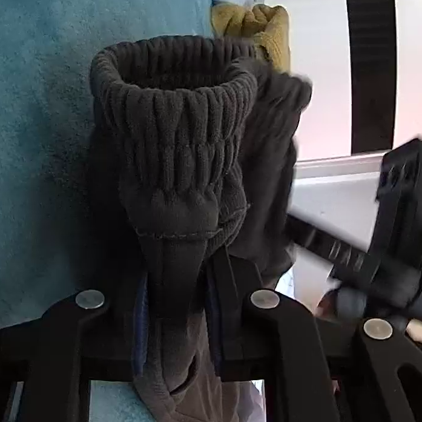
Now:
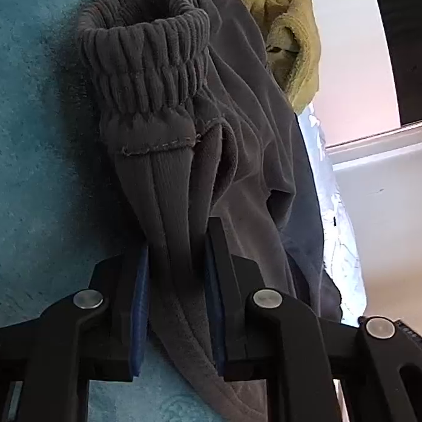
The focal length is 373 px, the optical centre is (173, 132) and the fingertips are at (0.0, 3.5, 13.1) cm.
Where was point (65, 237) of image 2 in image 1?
[55, 241]
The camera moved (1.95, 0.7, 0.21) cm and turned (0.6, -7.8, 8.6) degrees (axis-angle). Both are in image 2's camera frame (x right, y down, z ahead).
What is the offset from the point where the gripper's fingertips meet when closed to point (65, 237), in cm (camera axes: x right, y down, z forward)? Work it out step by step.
Match in image 1: (55, 241)
Lens distortion: noticeable, but triangulation still works here
With the camera's turn undone = (55, 241) rotated by (-0.6, 7.8, -8.6) degrees = (126, 254)
Parallax in x = 126 - 65 = 61 px
Pixels from centre = 126 - 173 = -47 px
Depth = (focal length * move right - pixels from centre * move ahead) / parallax = (373 * 1.95 - (-47) * 0.21) / 61 = (727.35 - (-9.87)) / 61 = 737.22 / 61 = 12.1 cm
Right of the camera ~ -3.7 cm
Down from the camera ~ 3.6 cm
Offset = (right, down, depth) - fingertips = (-3.7, 3.6, 12.1) - (0.0, 3.5, 13.1) = (-3.7, 0.1, -1.0) cm
Between the fingers? maybe
